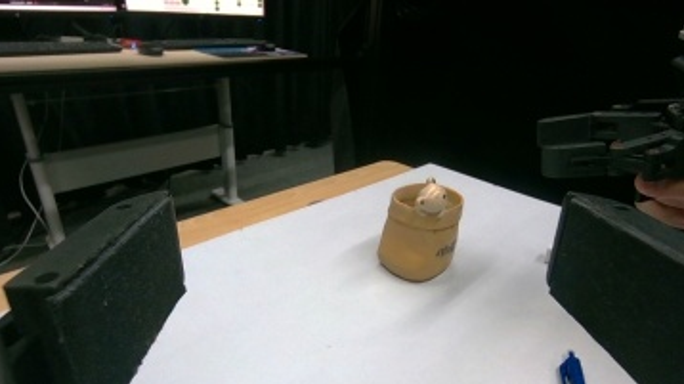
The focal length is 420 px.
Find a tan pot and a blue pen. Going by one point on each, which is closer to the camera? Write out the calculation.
Tan pot: at (419, 235), depth ≈ 40.2 cm
Blue pen: at (570, 369), depth ≈ 31.4 cm
Comparison: 31.4 < 40.2
Closer to the camera: blue pen
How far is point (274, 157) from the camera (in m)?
2.661
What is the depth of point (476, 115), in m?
1.134
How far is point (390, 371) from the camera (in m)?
0.319
